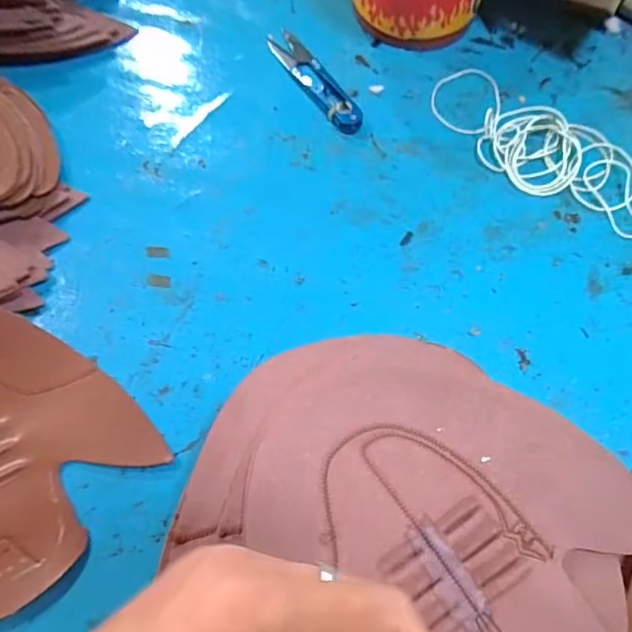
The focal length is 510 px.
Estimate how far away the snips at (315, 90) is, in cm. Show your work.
Edges: (270, 36), (355, 133)
True span: about 9.4 cm
Span in pixels = sqrt((355 - 270)^2 + (133 - 36)^2) = 129 px
Depth = focal length * true span / span in pixels = 510 * 9.4 / 129 = 37.2 cm
